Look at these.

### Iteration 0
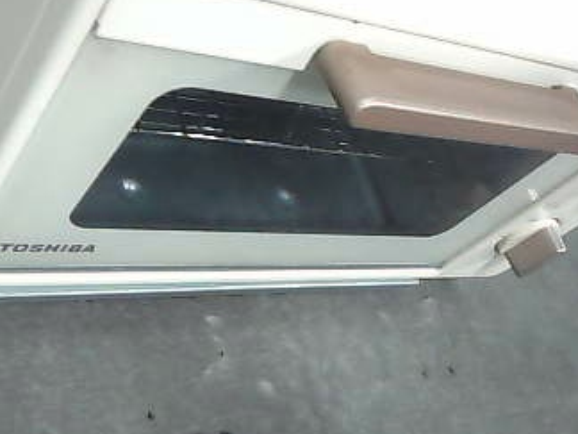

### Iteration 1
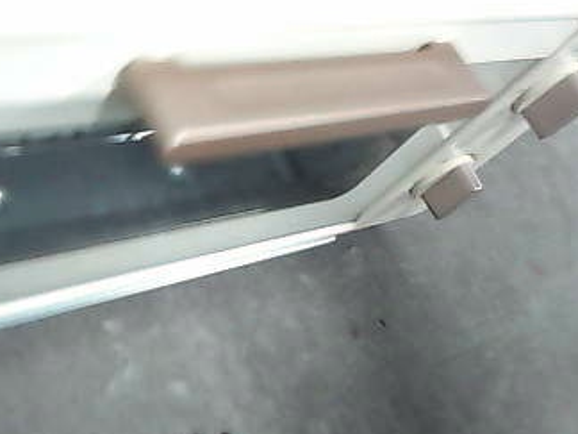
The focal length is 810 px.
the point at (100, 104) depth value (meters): 0.224
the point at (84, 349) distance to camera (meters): 0.371
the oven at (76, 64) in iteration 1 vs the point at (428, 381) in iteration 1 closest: oven at (76, 64) in iteration 1
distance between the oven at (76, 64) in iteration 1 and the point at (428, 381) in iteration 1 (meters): 0.332
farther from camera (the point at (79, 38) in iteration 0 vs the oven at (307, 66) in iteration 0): oven at (307, 66) in iteration 0
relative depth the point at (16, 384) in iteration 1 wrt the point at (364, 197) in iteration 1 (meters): -0.084
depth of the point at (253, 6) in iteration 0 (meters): 0.229
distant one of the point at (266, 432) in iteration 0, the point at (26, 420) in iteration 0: point at (266, 432) in iteration 0
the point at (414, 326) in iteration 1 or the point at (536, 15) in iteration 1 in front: point at (536, 15) in iteration 1
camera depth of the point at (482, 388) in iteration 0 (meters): 0.514
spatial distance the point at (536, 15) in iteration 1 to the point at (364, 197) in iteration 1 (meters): 0.141
